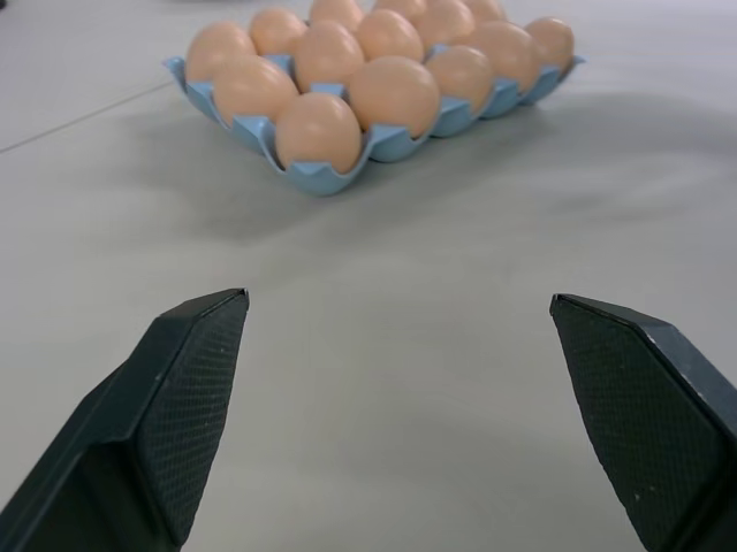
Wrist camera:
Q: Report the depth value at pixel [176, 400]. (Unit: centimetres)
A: 6.6
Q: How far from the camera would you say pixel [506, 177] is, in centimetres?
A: 24.6
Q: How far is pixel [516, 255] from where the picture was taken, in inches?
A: 7.8
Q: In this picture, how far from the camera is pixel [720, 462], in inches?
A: 2.2
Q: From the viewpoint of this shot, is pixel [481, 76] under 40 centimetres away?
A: Yes.
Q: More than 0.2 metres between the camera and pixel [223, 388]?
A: No.
